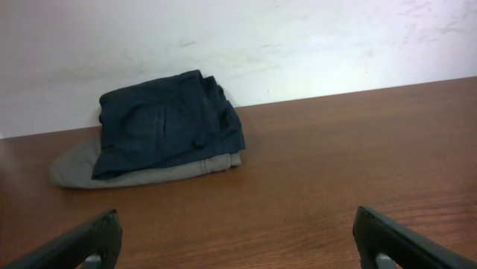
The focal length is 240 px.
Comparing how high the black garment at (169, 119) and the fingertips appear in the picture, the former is higher.
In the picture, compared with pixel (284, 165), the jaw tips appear lower.
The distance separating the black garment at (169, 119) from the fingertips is 37.6 cm.
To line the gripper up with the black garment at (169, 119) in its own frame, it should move 12.8 cm left and 9.8 cm down.
